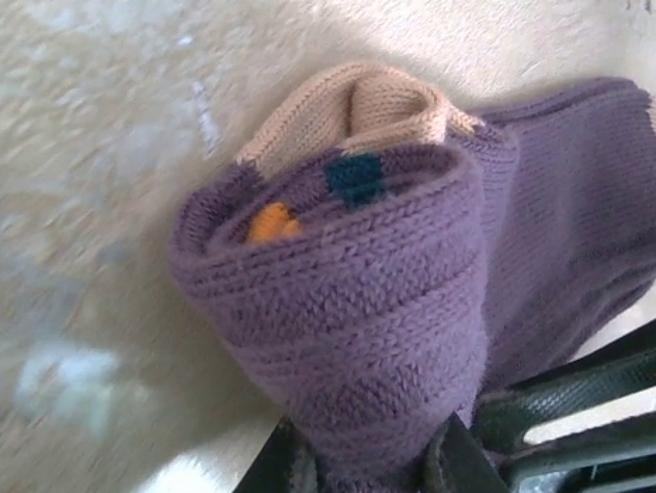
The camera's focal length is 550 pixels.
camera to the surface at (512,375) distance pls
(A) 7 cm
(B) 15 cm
(B)
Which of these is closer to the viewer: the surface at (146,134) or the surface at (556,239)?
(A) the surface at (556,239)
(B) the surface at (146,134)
(B)
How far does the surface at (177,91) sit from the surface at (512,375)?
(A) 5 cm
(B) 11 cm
(B)
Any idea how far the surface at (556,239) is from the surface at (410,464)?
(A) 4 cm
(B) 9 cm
(B)
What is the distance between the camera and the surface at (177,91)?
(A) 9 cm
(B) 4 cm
(A)
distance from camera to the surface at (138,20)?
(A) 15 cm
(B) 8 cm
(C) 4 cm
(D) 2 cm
(B)
